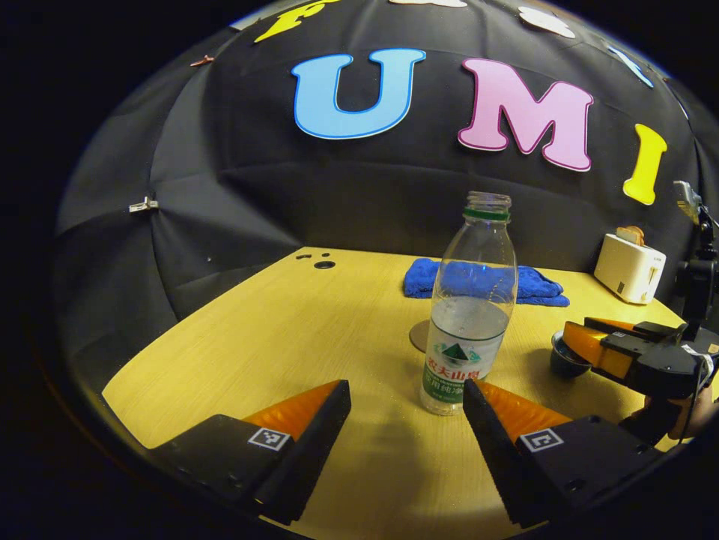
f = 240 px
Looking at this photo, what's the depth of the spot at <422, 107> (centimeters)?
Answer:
Depth: 39.1 centimeters.
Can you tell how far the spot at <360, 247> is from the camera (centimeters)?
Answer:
Its depth is about 62.7 centimeters.
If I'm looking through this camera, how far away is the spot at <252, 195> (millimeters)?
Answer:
Approximately 605 millimeters.
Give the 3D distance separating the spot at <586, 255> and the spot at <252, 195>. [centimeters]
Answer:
The distance is about 99.5 centimeters.
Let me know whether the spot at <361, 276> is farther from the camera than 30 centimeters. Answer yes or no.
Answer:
Yes
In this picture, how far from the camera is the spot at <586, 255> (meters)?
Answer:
0.450 meters, roughly.
